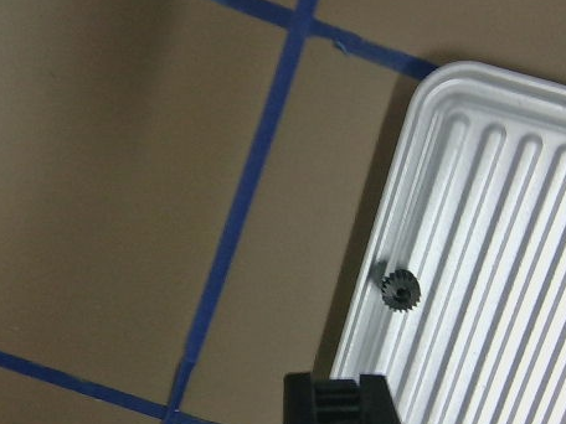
**Distance of pixel column 114, row 136 from the lens? Measure in inches. Reply in plain English.**
Roughly 12.3 inches from the viewpoint.

**Work out how far pixel column 488, row 22 is from the camera's viewpoint. Measure in inches. Reply in plain English.**
Approximately 11.3 inches.

**What's the depth of the small black toothed gear at column 397, row 288 in this frame? Measure in inches. Reply in plain English.**
The camera is 12.4 inches from the small black toothed gear at column 397, row 288.

**How far is the shiny ribbed metal tray at column 440, row 92 from me, looking through this camera? Measure in inches. Reply in plain English.**
The depth is 11.6 inches.

**Please report the distance between the lens and pixel column 528, row 27. Measure in inches. Reply in plain English.**
It's about 11.3 inches away.

**What's the distance from my viewpoint to pixel column 8, row 72? Measure in inches. Reply in plain English.**
12.1 inches.

